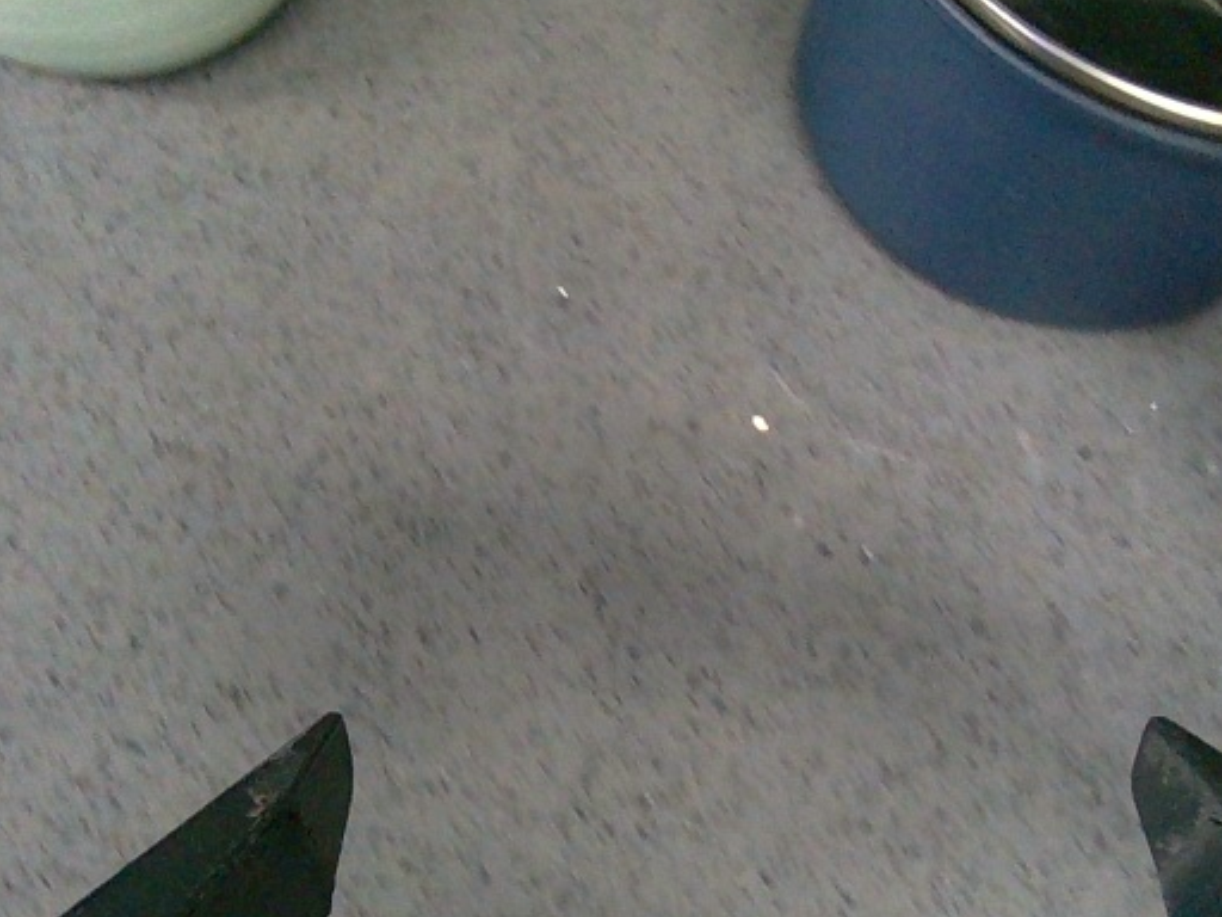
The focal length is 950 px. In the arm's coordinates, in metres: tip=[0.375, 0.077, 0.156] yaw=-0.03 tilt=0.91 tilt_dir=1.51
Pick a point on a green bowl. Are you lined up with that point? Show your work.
Green bowl: pixel (68, 8)
Where the gripper would land if it went straight down: (652, 835)
Offset right in the picture ≈ -0.143 m
Offset up in the picture ≈ 0.180 m
Picture right, in the arm's axes = (cos(yaw), sin(yaw)) = (cos(-0.03), sin(-0.03)) = (1.000, -0.030)
Picture up, in the arm's axes = (-sin(yaw), cos(yaw)) = (0.030, 1.000)
Move = offset right * picture right + offset up * picture up = -0.143 * (1.000, -0.030) + 0.180 * (0.030, 1.000) = (-0.138, 0.184) m
New position = tip + move = (0.375, 0.077) + (-0.138, 0.184) = (0.237, 0.261) m
Distance to move = sqrt((-0.138)^2 + 0.184^2) = 0.230 m
Lined up (within 0.02 m)? 0.230 >= 0.02, so no
